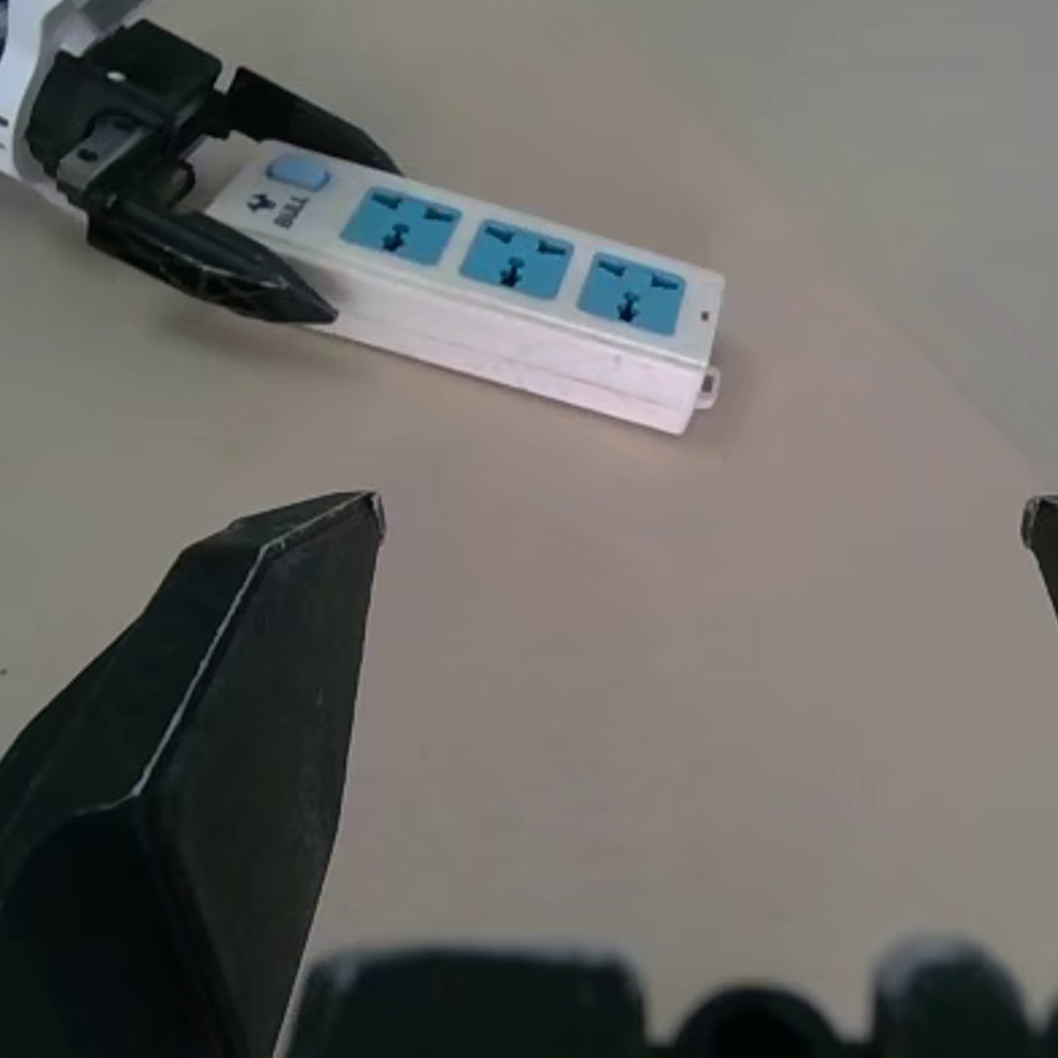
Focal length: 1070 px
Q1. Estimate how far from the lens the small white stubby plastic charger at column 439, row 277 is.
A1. roughly 35.5 cm

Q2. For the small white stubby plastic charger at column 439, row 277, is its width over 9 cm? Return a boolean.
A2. false

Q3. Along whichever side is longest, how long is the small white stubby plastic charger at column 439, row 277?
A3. roughly 17.2 cm

